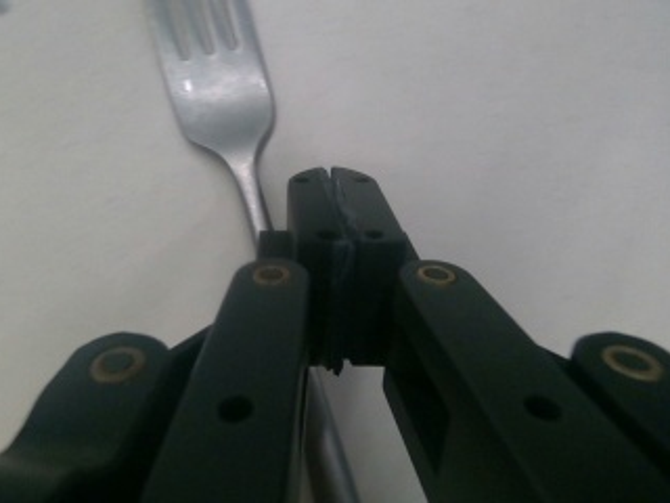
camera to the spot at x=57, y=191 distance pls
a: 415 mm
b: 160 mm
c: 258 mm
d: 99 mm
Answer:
d
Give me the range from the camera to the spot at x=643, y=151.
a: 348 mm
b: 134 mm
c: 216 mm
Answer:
b
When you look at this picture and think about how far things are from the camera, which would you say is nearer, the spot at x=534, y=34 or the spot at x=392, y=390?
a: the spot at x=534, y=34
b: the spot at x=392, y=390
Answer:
b
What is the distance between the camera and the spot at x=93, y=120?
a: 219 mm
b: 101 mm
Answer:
b
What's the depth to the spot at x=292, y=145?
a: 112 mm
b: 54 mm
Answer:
a
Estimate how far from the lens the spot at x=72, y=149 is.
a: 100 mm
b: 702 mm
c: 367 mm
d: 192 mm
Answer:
a
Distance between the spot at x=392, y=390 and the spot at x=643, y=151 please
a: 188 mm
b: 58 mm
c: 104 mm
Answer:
c
